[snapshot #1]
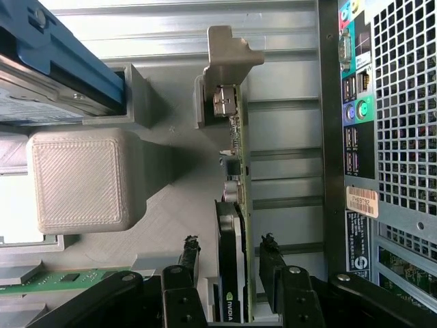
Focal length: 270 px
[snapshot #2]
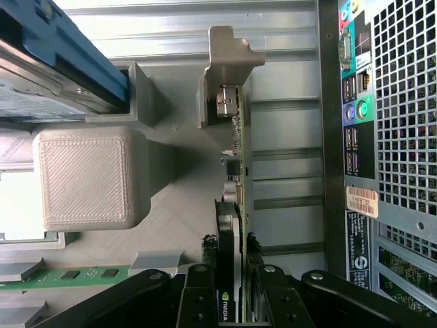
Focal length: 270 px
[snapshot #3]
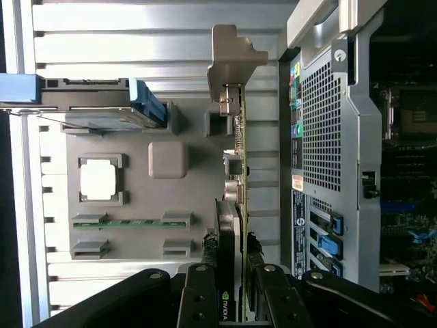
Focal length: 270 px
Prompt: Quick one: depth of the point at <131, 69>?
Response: About 34.6 centimeters from the camera.

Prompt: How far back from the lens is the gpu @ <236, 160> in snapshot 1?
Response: Its depth is about 13.6 centimeters.

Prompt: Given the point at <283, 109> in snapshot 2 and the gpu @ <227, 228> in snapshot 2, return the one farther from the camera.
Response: The point at <283, 109> in snapshot 2, it's more distant.

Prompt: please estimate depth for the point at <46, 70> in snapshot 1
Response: I'd estimate 9.2 centimeters.

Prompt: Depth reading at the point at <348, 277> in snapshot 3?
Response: Its depth is about 20.4 centimeters.

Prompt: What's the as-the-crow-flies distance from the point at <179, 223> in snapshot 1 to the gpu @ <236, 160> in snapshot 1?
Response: I get 9.9 centimeters.

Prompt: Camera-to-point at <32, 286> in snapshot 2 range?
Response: 18.5 centimeters, roughly.

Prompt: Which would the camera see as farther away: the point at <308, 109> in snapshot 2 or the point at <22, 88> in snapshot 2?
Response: It would be the point at <308, 109> in snapshot 2.

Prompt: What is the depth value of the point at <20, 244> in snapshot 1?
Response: About 19.6 centimeters.

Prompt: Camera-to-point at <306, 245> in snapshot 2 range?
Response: It's 22.3 centimeters away.

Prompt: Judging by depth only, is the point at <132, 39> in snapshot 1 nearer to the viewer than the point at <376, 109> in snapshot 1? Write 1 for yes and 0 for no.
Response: 0

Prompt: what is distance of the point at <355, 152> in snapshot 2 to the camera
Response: The point at <355, 152> in snapshot 2 sits about 18.8 centimeters away.

